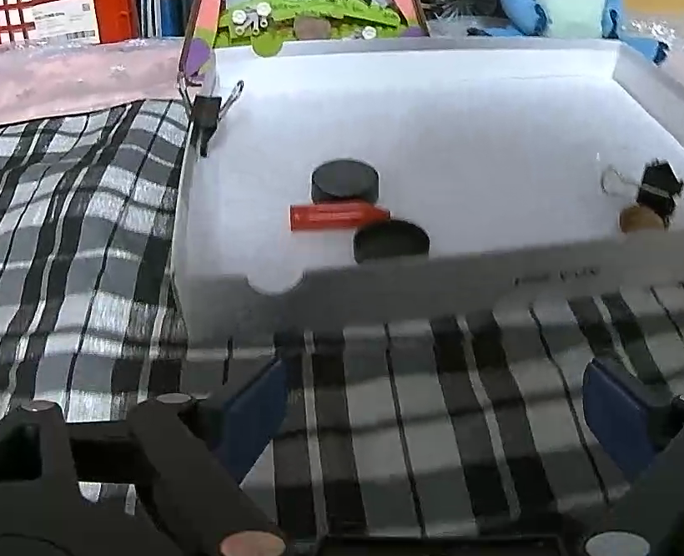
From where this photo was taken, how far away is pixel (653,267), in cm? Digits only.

24.4

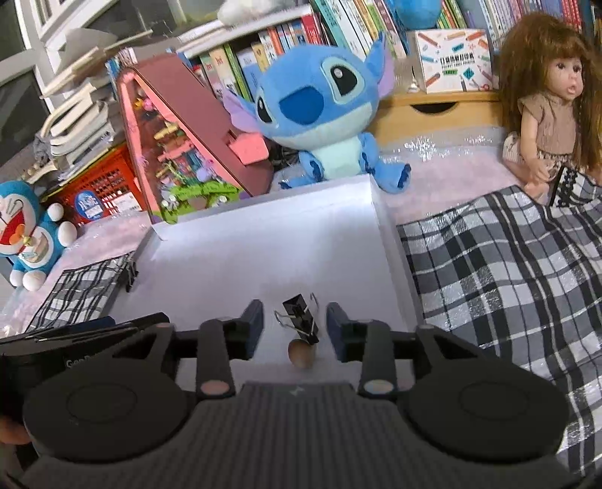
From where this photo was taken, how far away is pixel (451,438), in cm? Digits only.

3.6

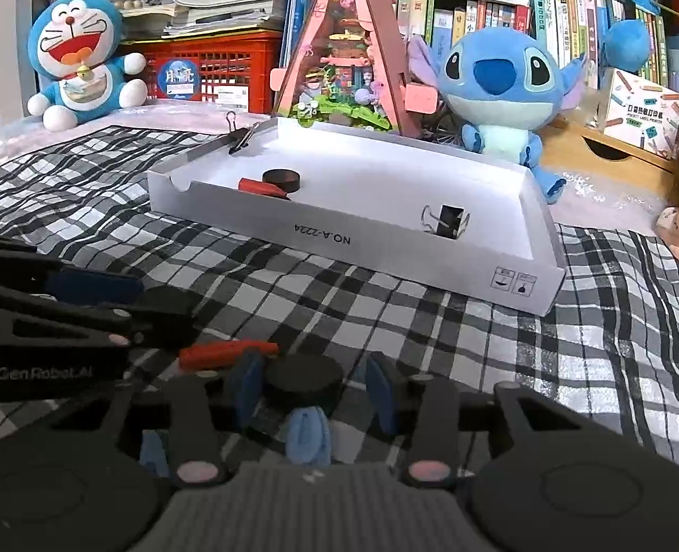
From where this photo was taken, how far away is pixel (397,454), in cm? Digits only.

14.6

